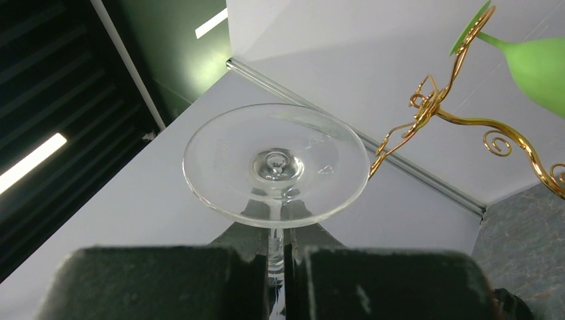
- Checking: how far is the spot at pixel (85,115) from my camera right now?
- 193.8 centimeters
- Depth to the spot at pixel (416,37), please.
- 59.8 centimeters
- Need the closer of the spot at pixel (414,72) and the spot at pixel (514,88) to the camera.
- the spot at pixel (514,88)
